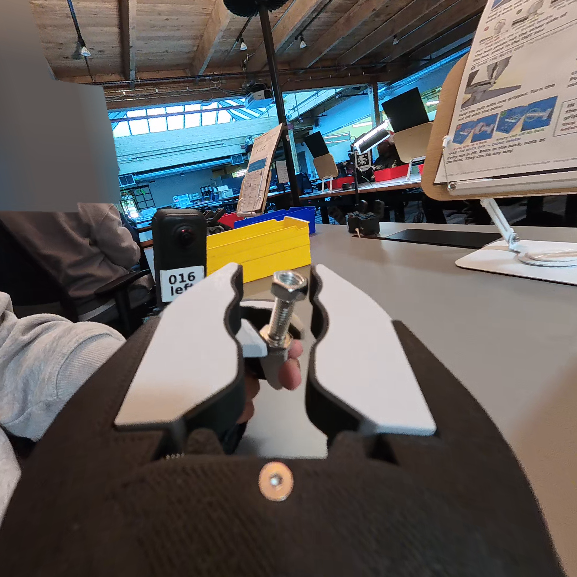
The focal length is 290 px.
### Depth comparison between the spot at (531,254) and the spot at (298,320): which is farther?
[A] the spot at (298,320)
[B] the spot at (531,254)
B

### Give me the depth of the spot at (246,339).
[A] 3.8 cm
[B] 14.0 cm
[C] 7.3 cm
[D] 26.8 cm
B

### Please tell me the depth of the spot at (15,329) as seen from the camera.
[A] 14.5 cm
[B] 30.6 cm
[C] 44.5 cm
[D] 21.0 cm
B

### Compute the depth of the spot at (416,437) in camera coordinates.
[A] 4.2 cm
[B] 6.4 cm
B

